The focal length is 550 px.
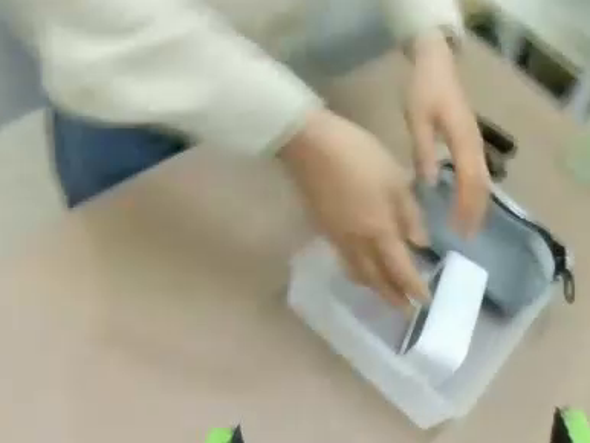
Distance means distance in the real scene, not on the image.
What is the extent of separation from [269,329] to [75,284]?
0.198 meters

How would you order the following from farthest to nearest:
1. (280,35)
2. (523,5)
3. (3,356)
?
1. (523,5)
2. (280,35)
3. (3,356)

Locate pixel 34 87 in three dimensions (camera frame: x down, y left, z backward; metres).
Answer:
(-0.503, 0.969, -1.867)

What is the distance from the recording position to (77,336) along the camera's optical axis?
0.482 meters

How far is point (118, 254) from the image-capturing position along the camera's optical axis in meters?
0.550

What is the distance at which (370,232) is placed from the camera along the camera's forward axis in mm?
424

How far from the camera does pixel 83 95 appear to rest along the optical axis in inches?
16.58

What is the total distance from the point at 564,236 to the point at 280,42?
49.4cm

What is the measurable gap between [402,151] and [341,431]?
1.363 feet

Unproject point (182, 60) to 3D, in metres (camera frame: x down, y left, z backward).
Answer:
(-0.122, 0.086, -0.405)

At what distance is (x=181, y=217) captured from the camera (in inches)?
23.56

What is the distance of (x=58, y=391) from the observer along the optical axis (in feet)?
1.460

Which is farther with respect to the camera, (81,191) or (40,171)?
(40,171)

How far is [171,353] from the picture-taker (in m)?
0.498

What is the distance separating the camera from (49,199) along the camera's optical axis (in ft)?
5.224

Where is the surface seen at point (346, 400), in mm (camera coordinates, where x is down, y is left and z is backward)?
(172, -48, -512)

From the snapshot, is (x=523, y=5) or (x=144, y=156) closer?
(x=144, y=156)

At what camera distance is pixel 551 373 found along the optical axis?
59.2 cm

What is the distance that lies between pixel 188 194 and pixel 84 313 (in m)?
0.187

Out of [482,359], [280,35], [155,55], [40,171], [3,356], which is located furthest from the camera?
[40,171]

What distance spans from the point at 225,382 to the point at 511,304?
13.25 inches

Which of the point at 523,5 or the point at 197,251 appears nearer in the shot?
the point at 197,251

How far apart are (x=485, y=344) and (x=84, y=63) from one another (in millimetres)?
498
